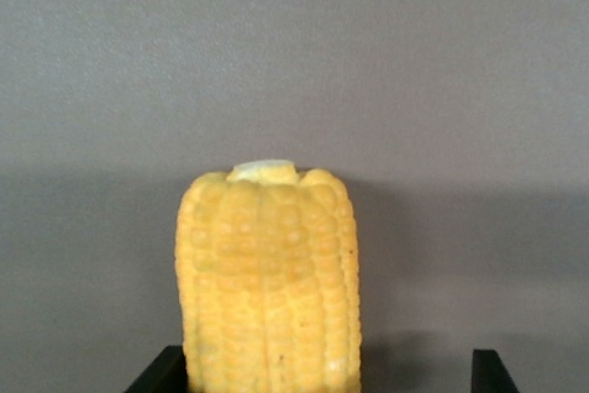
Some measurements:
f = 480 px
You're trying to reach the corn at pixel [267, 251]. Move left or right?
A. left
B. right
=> A. left
